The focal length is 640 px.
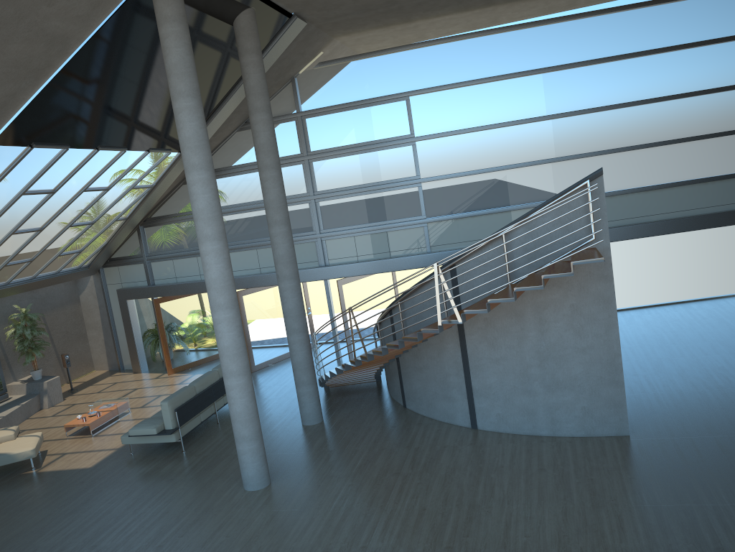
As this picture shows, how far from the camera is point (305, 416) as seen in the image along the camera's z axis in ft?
36.0

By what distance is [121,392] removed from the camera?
49.8 ft

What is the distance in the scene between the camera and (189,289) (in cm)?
1564

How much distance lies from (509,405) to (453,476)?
155 centimetres

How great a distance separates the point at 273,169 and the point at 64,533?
19.8 feet

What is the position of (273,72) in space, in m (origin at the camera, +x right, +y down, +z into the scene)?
(-1.94, -4.21, 13.16)

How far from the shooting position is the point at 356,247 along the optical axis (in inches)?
568

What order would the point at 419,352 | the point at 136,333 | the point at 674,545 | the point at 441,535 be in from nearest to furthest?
the point at 674,545 < the point at 441,535 < the point at 419,352 < the point at 136,333

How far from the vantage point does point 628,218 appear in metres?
13.6

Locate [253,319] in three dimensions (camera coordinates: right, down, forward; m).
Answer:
(-2.72, 1.04, 15.22)

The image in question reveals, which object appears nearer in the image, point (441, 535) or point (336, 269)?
point (441, 535)

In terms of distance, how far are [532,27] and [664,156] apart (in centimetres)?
385

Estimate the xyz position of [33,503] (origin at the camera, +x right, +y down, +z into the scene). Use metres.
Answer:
(-4.97, 3.38, 9.47)

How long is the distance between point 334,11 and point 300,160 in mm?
3610

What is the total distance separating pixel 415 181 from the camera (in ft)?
45.6

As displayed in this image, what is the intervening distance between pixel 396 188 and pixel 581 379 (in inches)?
263

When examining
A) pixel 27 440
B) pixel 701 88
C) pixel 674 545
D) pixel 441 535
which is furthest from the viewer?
pixel 701 88

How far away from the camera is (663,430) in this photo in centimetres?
866

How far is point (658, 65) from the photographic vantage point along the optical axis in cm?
1310

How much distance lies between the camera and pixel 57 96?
8.89 meters

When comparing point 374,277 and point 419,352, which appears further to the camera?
point 374,277

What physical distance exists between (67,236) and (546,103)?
10.6 m

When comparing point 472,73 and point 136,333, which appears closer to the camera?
point 472,73
